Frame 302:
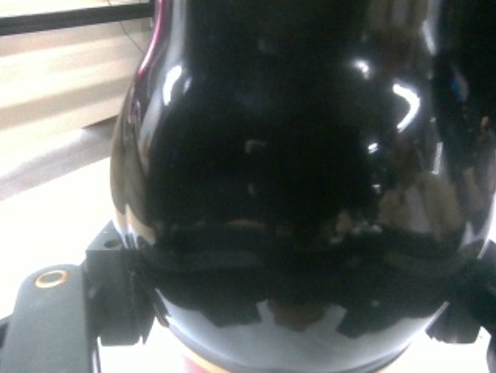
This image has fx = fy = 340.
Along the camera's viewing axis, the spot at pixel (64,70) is 51 inches out.
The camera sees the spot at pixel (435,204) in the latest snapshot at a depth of 2 inches.
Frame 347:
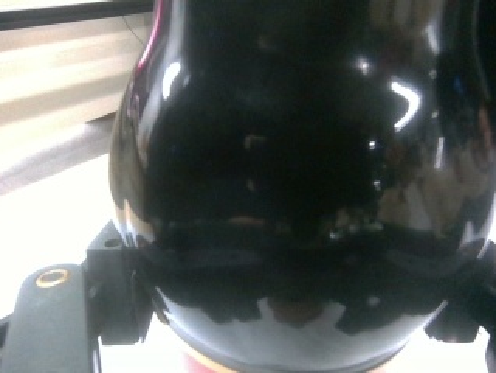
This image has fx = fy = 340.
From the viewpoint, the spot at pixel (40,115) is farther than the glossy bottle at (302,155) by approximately 49 inches.
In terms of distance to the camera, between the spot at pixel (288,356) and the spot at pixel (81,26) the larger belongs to the spot at pixel (81,26).
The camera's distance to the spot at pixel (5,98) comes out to 46 inches.
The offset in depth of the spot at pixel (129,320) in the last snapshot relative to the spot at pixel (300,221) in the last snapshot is 1 inch.
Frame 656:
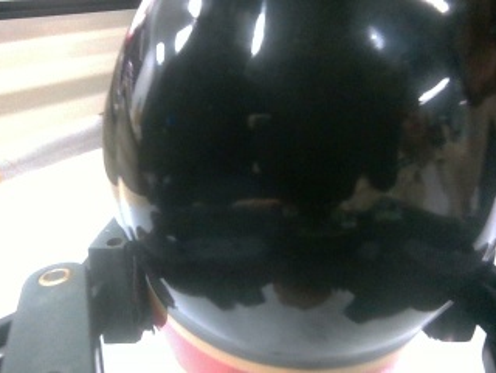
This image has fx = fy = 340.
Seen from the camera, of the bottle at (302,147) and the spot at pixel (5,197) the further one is the spot at pixel (5,197).
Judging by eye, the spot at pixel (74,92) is 53 inches from the camera.
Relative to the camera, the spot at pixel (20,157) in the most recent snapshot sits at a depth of 51 inches.
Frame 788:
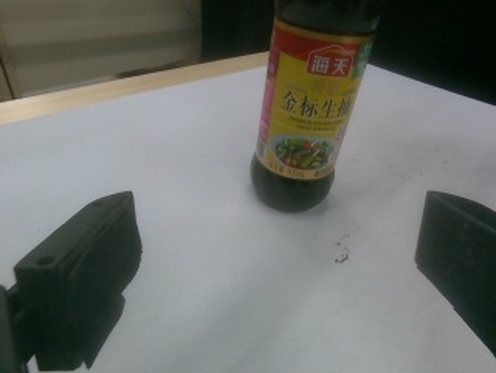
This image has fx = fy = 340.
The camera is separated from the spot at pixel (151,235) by 9 inches.
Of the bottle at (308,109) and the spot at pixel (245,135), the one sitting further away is the spot at pixel (245,135).
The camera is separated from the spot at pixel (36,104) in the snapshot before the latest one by 49 inches.
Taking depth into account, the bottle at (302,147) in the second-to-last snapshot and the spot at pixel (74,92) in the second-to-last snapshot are 60 inches apart.
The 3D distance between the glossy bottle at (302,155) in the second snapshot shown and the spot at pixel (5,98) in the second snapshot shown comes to 57 inches.
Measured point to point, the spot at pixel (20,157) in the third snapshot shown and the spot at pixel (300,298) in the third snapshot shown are 60 inches apart.
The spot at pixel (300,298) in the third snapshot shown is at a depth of 2 inches.
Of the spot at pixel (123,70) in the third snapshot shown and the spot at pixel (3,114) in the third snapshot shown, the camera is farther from the spot at pixel (3,114) in the third snapshot shown.
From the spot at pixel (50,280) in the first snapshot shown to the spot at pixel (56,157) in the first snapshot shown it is 61 inches.
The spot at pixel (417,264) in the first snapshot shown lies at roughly 2 inches from the camera.
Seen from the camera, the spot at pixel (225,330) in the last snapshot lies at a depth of 7 inches.
